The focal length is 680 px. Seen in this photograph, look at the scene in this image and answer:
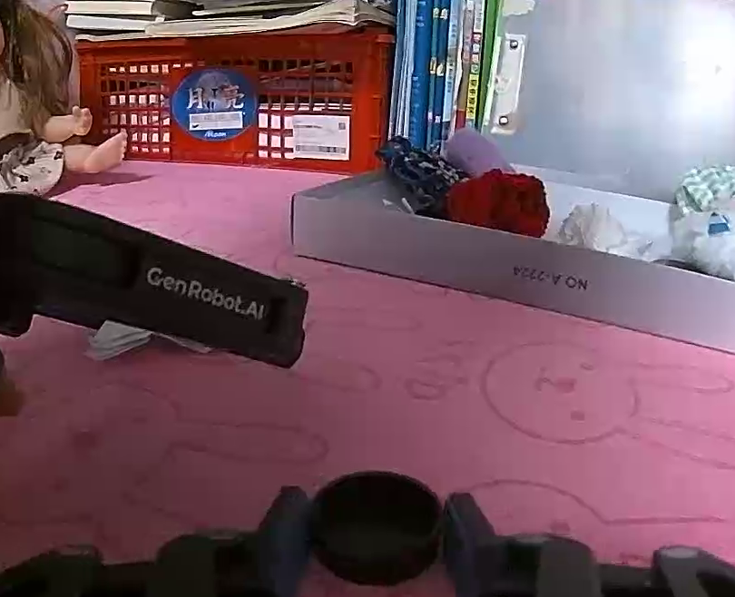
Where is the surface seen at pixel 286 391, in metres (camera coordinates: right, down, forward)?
(-0.029, 0.033, 0.241)

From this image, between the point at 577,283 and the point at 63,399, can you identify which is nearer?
the point at 63,399

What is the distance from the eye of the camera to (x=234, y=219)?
469 millimetres

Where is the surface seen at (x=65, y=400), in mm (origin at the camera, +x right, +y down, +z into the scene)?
(-110, 36, 226)

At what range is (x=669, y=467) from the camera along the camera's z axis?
0.199 meters

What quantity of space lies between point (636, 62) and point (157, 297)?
20.73 inches

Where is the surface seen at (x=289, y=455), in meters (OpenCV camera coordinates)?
(-0.024, 0.048, 0.204)

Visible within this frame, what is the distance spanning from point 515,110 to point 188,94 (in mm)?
348

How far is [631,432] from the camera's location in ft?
0.721

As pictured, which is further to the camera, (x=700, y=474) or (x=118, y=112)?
(x=118, y=112)

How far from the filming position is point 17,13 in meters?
0.526

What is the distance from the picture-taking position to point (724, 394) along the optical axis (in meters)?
0.246

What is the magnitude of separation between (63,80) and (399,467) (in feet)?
1.828

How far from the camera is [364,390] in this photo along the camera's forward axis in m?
0.245

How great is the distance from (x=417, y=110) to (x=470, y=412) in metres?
0.460

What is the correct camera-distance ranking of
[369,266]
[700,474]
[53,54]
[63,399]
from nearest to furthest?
[700,474] → [63,399] → [369,266] → [53,54]

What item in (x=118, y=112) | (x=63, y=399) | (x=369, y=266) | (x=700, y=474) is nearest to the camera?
(x=700, y=474)

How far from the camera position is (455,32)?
599mm

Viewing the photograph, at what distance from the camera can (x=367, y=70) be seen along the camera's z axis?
614mm

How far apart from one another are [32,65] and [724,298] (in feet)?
1.911

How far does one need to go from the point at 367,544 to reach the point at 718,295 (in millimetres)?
221

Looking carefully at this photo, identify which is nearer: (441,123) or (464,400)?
(464,400)

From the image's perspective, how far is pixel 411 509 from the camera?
138mm
